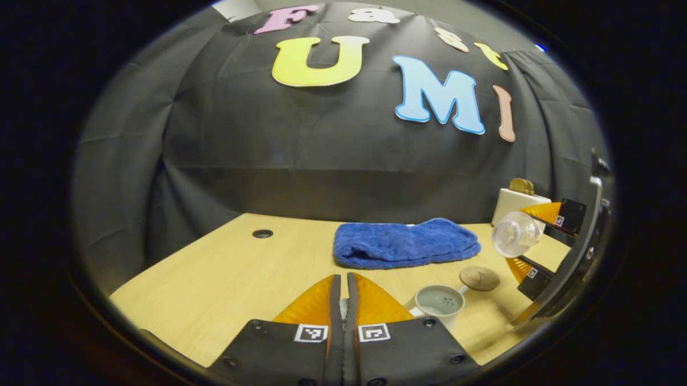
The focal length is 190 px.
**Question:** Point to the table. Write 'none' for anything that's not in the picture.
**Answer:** (217, 281)

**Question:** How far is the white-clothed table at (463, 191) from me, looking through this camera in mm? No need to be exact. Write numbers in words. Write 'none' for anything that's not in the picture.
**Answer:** none

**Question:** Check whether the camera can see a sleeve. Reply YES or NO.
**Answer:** NO

